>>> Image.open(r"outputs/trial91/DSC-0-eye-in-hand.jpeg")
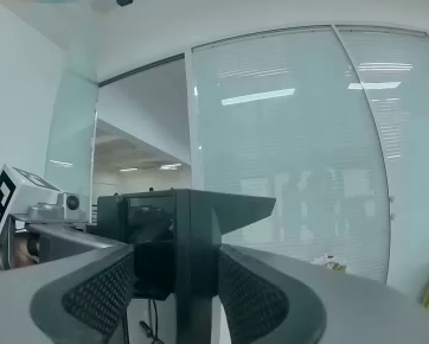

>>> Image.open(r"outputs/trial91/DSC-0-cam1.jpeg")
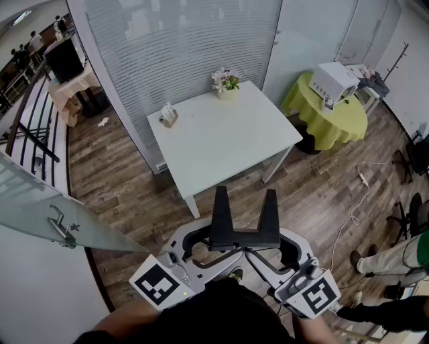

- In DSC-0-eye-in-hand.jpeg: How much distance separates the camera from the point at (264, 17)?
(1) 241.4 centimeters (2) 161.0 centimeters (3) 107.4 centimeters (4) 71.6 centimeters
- (3) 107.4 centimeters
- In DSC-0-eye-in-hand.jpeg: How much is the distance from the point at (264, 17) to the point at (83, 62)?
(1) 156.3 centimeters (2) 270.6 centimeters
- (1) 156.3 centimeters
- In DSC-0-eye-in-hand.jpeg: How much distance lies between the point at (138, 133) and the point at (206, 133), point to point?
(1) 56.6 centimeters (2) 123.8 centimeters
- (1) 56.6 centimeters
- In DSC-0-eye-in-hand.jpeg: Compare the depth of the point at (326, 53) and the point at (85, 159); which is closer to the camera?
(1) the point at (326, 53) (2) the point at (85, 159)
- (1) the point at (326, 53)
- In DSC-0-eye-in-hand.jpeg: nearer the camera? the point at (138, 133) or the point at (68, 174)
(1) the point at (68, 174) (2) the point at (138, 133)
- (1) the point at (68, 174)
